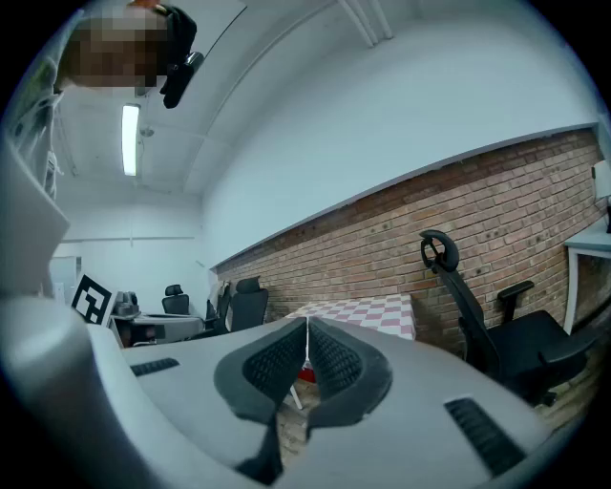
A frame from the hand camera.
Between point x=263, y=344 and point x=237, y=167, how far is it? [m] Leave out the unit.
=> 2.24
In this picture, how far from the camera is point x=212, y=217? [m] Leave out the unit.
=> 2.36
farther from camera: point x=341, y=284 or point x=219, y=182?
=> point x=219, y=182
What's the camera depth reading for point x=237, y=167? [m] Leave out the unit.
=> 1.75
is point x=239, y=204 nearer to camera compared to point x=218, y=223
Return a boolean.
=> True
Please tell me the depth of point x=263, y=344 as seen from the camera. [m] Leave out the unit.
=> 0.07
